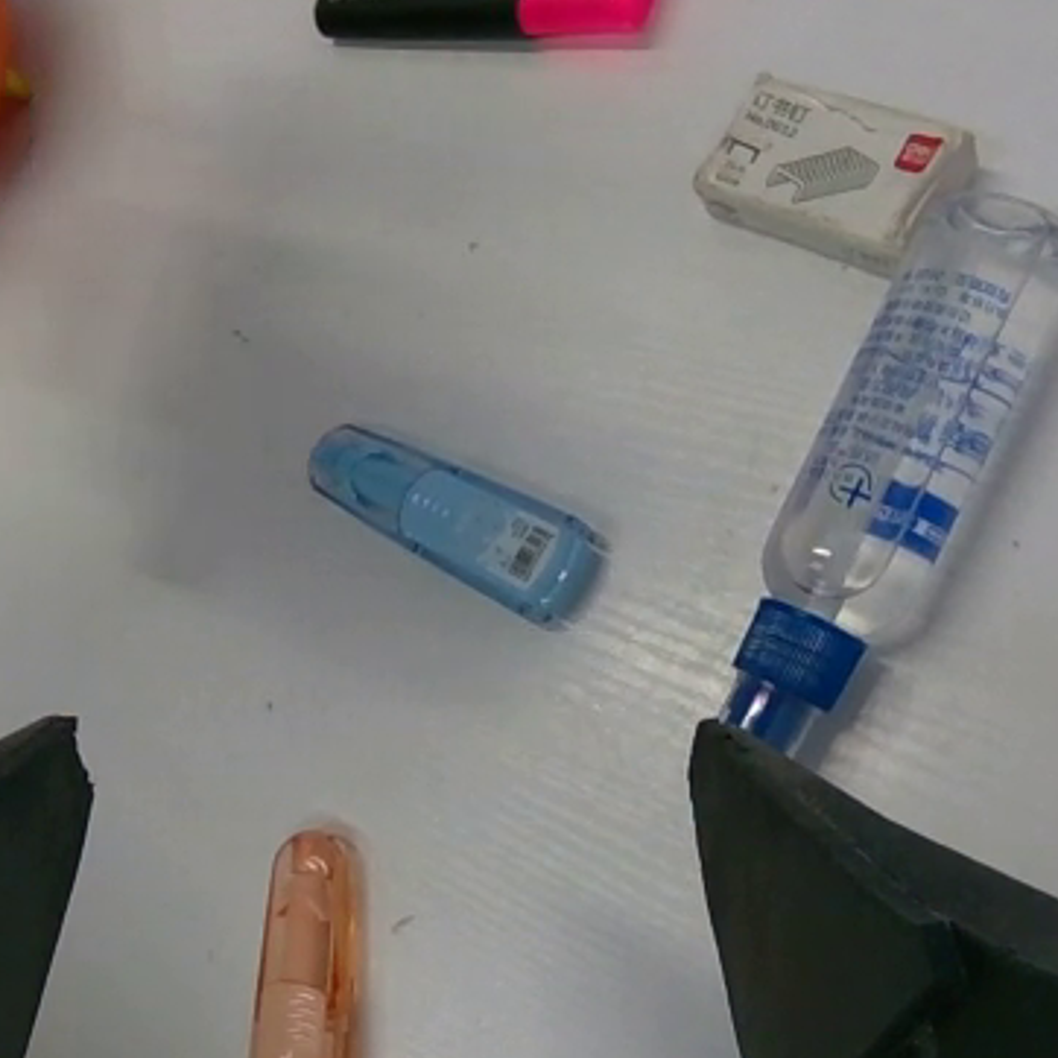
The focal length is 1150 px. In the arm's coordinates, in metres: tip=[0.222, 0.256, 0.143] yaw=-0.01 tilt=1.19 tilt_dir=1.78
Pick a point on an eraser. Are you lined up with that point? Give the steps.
Eraser: pixel (834, 173)
Going straight down, the gripper lands at: (676, 820)
Gap right in the image ≈ 0.050 m
Gap up in the image ≈ 0.139 m
Image right, in the arm's axes = (cos(yaw), sin(yaw)) = (cos(-0.01), sin(-0.01)) = (1.000, -0.010)
Image up, in the arm's axes = (-sin(yaw), cos(yaw)) = (0.010, 1.000)
Move = gap right × image right + gap up × image up = 0.050 × (1.000, -0.010) + 0.139 × (0.010, 1.000) = (0.051, 0.139) m
Goal = tip + move = (0.222, 0.256) + (0.051, 0.139) = (0.273, 0.395) m
Distance to move = √(0.051² + 0.139²) = 0.148 m
Lined up (within 0.02 m)? 0.148 ≥ 0.02, so no
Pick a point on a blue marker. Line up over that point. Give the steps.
Blue marker: pixel (492, 536)
Going straight down, the gripper lands at: (676, 820)
Gap right in the image ≈ -0.037 m
Gap up in the image ≈ 0.068 m
Image right, in the arm's axes = (cos(yaw), sin(yaw)) = (cos(-0.01), sin(-0.01)) = (1.000, -0.010)
Image up, in the arm's axes = (-sin(yaw), cos(yaw)) = (0.010, 1.000)
Move = gap right × image right + gap up × image up = -0.037 × (1.000, -0.010) + 0.068 × (0.010, 1.000) = (-0.036, 0.068) m
Goal = tip + move = (0.222, 0.256) + (-0.036, 0.068) = (0.186, 0.324) m
Distance to move = √((-0.036)² + 0.068²) = 0.077 m
Lined up already (within 0.02 m)? 0.077 ≥ 0.02, so no
